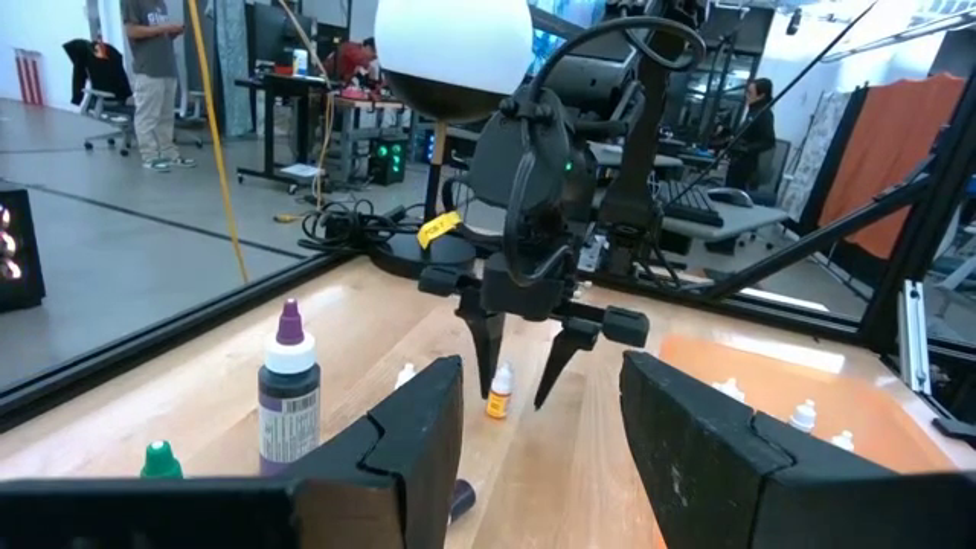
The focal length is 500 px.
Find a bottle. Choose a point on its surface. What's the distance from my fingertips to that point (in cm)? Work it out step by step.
Where the fingertips would meet: pixel (538, 366), depth ≈ 11.0 cm
Bottle: pixel (290, 375), depth ≈ 27.6 cm
Ahead = object depth - fingertip depth = 27.6 - 11.0 = 16.6 cm
Right of the fingertips ≈ -12.3 cm
Down from the fingertips ≈ 3.5 cm
Straight-line distance = sqrt(ahead^2 + right^2 + down^2) = sqrt(16.6^2 + (-12.3)^2 + 3.5^2) = 21.0 cm
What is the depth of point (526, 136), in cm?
29.3
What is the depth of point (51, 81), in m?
4.824
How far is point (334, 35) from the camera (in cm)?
429.8
